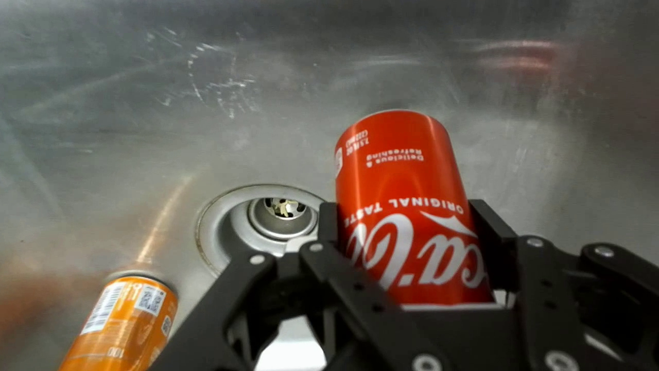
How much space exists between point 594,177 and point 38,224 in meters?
0.33

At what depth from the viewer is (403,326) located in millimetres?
81

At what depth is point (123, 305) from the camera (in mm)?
254

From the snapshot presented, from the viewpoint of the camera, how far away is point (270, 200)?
0.928 feet

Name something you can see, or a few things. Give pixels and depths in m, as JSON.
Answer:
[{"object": "red can", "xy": [401, 160], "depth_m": 0.151}]

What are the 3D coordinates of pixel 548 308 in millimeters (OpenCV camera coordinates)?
(51, 29, 89)

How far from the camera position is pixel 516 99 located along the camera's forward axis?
189mm

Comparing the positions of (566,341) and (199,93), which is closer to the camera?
(566,341)

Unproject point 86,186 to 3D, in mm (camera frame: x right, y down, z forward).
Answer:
(-147, 0, 225)

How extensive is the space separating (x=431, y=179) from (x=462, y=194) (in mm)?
16

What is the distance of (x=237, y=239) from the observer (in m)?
0.28

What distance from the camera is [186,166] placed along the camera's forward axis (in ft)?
0.71

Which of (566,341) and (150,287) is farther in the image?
(150,287)

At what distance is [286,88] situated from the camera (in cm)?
19.0

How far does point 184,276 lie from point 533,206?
0.24 m

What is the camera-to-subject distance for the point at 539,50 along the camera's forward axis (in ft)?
0.57

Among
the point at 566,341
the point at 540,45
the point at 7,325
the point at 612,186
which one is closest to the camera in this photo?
the point at 566,341

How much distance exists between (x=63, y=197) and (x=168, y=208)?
6.1cm
